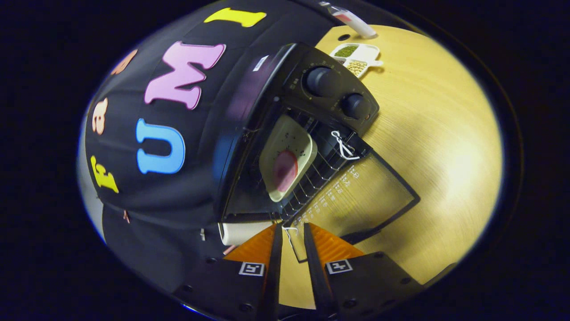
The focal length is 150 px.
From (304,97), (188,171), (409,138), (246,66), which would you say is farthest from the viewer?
(188,171)

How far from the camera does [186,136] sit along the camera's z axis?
21.64 inches

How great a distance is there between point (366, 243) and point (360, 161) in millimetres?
166

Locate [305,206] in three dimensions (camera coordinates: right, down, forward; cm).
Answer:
(3.9, 11.0, 33.6)

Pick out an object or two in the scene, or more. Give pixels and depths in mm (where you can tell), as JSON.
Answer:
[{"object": "cream tray", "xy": [289, 142]}, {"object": "wooden table", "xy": [436, 134]}, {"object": "white divided dish", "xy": [358, 57]}, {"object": "white cord", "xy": [343, 146]}, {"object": "white roll", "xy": [238, 232], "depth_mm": 316}, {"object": "black toaster oven", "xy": [329, 84], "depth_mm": 116}]

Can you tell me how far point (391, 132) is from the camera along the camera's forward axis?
19.1cm

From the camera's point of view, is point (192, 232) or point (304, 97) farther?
point (192, 232)

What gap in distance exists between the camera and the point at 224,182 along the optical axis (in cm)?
17.5

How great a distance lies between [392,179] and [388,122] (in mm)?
110

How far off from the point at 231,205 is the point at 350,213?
222 mm

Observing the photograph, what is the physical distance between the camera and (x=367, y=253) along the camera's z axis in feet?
0.596

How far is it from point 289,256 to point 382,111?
0.456 m

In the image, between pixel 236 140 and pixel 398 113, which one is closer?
pixel 236 140

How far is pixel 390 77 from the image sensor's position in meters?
0.175

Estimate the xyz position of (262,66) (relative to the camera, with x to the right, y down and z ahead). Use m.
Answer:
(-0.033, -0.141, 0.136)

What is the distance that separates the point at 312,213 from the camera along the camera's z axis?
0.307 m

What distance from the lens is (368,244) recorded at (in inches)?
7.33

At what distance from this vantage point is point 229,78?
0.471 m
